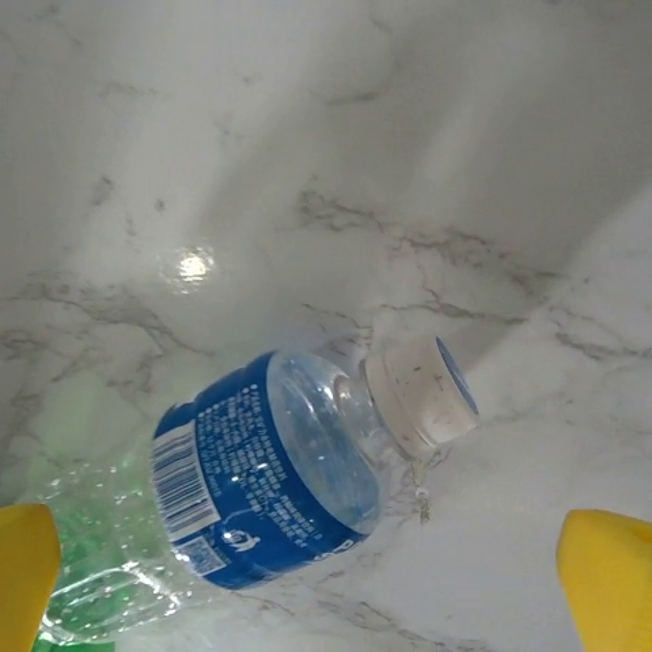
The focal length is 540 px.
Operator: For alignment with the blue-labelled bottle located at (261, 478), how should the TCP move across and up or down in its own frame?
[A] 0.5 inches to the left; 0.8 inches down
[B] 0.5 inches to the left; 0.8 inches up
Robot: A
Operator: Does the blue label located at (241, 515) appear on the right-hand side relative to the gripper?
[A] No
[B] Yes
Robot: A
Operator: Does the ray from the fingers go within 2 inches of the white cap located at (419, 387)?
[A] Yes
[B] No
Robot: A
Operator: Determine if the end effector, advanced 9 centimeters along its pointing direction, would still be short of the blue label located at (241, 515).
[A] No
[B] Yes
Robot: A
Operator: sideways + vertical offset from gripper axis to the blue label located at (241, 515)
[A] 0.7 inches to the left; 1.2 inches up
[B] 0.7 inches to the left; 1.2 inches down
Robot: B
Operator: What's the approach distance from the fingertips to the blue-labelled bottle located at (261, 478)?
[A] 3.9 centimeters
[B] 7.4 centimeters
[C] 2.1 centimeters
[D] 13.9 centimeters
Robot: A
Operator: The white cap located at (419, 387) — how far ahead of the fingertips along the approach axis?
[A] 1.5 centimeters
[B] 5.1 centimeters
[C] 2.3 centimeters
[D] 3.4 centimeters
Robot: B
